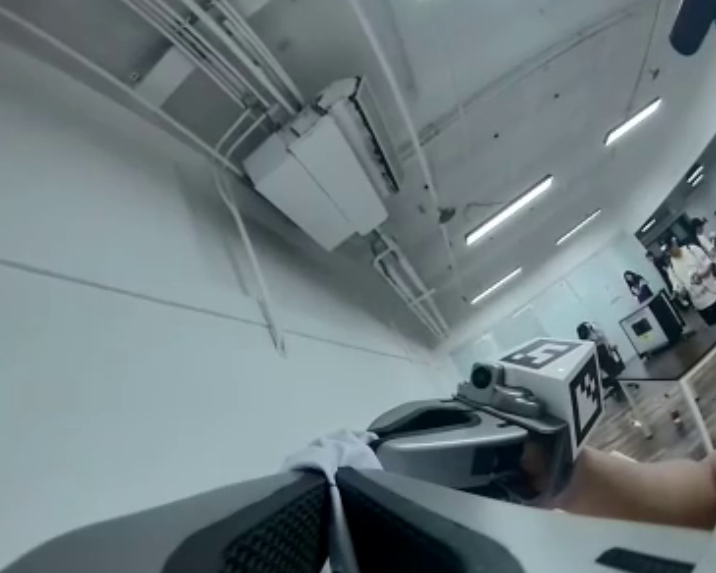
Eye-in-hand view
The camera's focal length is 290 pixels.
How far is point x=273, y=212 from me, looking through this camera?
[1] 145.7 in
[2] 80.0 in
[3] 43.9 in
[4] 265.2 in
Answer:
2
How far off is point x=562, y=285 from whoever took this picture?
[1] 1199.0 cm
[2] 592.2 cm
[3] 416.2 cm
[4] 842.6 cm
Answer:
2
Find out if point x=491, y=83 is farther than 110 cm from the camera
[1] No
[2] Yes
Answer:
2
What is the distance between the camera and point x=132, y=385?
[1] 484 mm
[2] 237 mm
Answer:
1
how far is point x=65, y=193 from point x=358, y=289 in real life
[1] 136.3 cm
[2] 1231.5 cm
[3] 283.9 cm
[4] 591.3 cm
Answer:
3
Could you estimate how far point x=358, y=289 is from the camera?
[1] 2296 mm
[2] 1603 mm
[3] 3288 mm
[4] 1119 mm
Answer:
3
